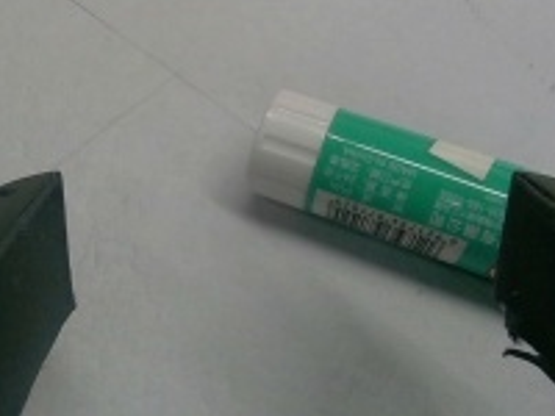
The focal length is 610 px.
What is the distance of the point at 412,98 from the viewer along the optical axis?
0.173 m

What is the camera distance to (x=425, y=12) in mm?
192

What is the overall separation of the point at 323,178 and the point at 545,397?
0.066 m

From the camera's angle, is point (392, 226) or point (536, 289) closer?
point (536, 289)

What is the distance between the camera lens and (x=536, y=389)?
0.441 feet

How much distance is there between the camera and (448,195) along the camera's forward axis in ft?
0.425

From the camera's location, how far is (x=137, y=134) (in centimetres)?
15.8

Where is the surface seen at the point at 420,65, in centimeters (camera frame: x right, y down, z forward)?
(4.2, -4.2, 18.0)

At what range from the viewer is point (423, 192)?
0.130 meters

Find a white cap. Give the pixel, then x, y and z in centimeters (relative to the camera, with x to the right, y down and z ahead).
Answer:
(295, 140), at (0.4, -1.5, 13.4)

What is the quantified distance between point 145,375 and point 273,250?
0.133 ft

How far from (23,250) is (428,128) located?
121 millimetres

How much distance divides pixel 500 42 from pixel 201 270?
0.387ft

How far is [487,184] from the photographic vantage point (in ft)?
0.426

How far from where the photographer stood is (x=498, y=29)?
0.191 meters

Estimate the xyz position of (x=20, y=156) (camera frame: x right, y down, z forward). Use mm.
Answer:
(-67, -13, 151)

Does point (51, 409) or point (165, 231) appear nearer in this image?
point (51, 409)

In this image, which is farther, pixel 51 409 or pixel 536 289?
pixel 51 409
